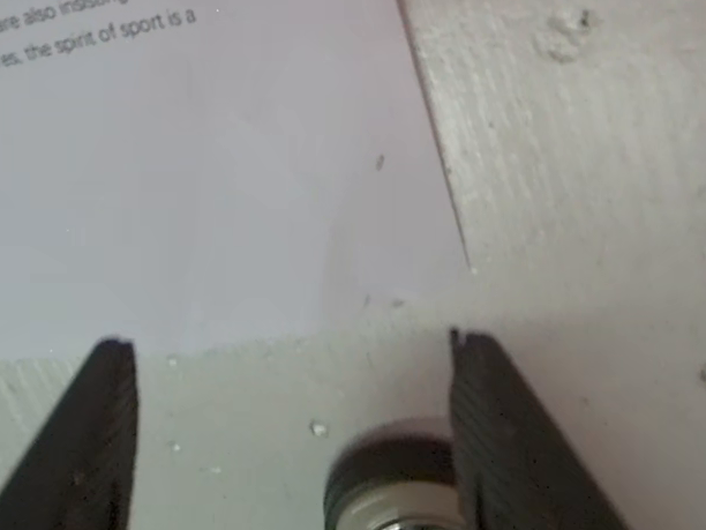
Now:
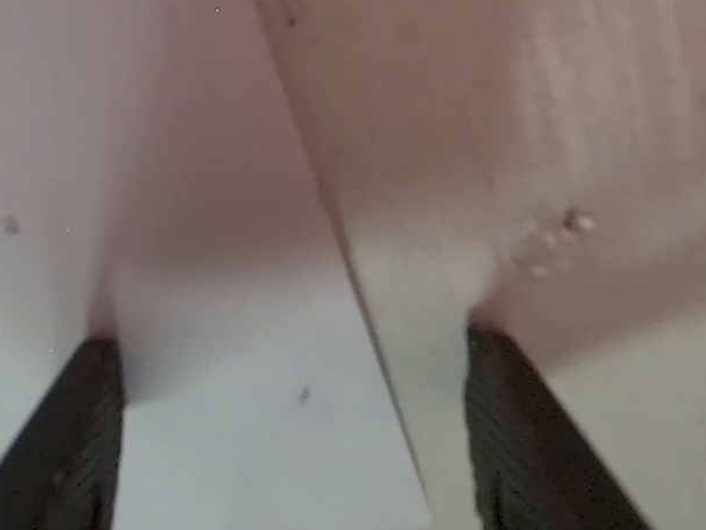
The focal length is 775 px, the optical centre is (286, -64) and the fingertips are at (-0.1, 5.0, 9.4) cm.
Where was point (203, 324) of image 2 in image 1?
[308, 96]
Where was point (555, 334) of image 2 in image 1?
[571, 110]
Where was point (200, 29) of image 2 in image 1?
out of view
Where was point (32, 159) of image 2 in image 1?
out of view
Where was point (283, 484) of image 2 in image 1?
[362, 238]
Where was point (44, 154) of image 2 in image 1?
out of view
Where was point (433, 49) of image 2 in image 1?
out of view
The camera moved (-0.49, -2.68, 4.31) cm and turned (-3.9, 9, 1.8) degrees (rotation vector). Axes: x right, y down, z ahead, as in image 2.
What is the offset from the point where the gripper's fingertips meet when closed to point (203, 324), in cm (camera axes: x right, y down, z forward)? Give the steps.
In image 1: (308, 96)
Lens distortion: small
Without the rotation = (308, 96) rotated by (3.9, -9, -1.8) degrees = (190, 44)
Disparity in y = 44 - 324 = -280 px
Pixels from centre = 44 - (-64) = 108 px
Depth = (focal length * move down - pixels from centre * move ahead) / disparity = (775 * (-2.68) - 108 * 4.31) / (-280) = (-2077 - 465.48) / (-280) = -2542.48 / (-280) = 9.1 cm
Right of the camera ≈ -1.0 cm
Down from the camera ≈ 4.3 cm
Offset = (right, down, depth) - fingertips = (-1.0, 4.3, 9.1) - (-0.1, 5.0, 9.4) = (-0.9, -0.7, -0.3) cm
Between the fingers? yes
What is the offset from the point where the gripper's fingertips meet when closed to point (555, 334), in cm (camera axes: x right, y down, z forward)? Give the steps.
In image 1: (571, 110)
Lens distortion: small
Without the rotation = (571, 110) rotated by (3.9, -9, -1.8) degrees = (441, 42)
Disparity in y = 42 - 334 = -292 px
Pixels from centre = 42 - (-64) = 106 px
Depth = (focal length * move down - pixels from centre * move ahead) / disparity = (775 * (-2.68) - 106 * 4.31) / (-292) = (-2077 - 456.86) / (-292) = -2533.86 / (-292) = 8.7 cm
Right of the camera ≈ 3.0 cm
Down from the camera ≈ 4.2 cm
Offset = (right, down, depth) - fingertips = (3.0, 4.2, 8.7) - (-0.1, 5.0, 9.4) = (3.1, -0.8, -0.7) cm
Between the fingers? maybe
